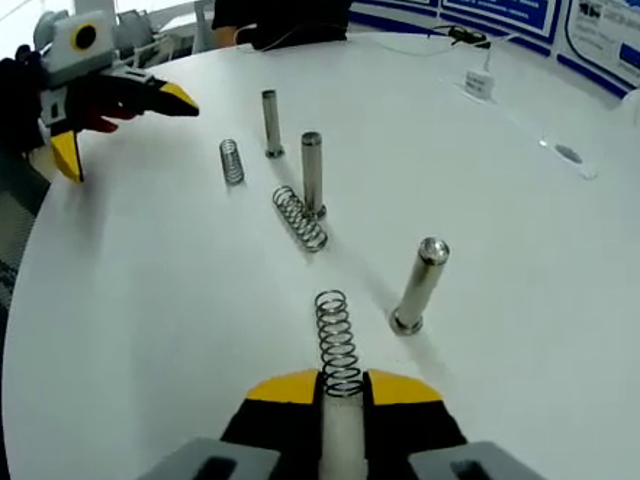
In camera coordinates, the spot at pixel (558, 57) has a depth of 127 cm.
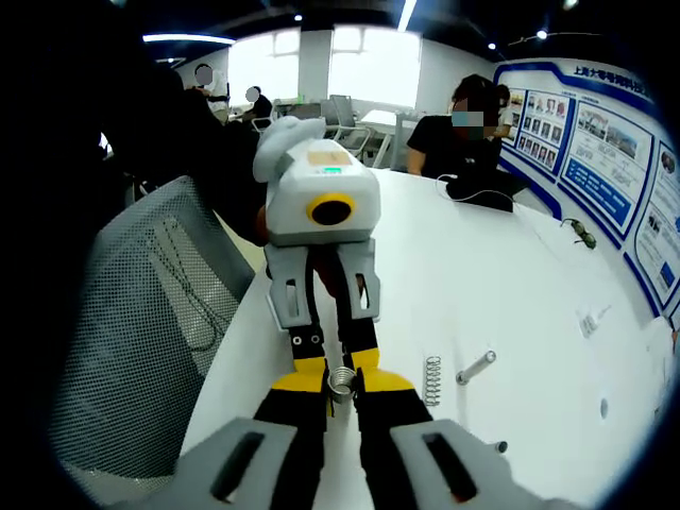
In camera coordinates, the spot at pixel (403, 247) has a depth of 35 cm.
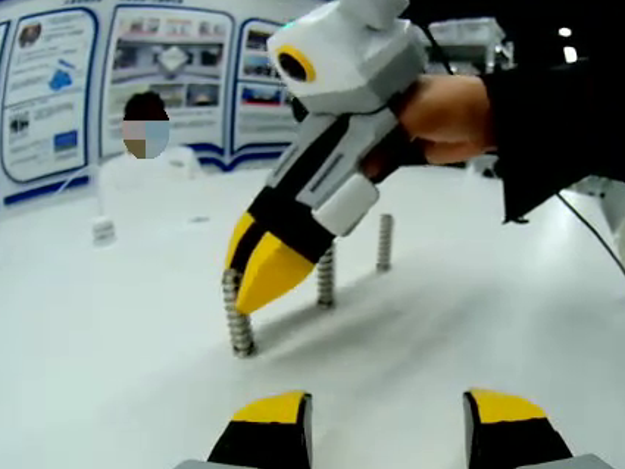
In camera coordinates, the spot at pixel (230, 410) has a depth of 15 cm.
